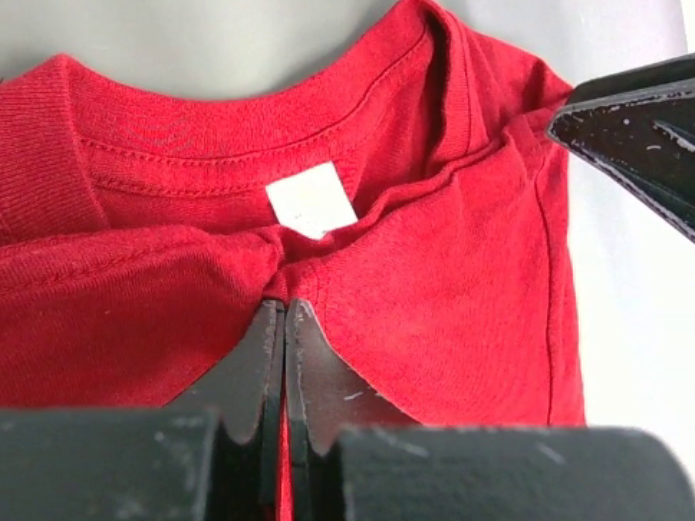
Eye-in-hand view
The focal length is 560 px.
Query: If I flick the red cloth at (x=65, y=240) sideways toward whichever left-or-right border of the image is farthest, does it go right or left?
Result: right
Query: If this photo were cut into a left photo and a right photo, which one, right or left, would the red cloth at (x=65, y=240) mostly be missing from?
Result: right
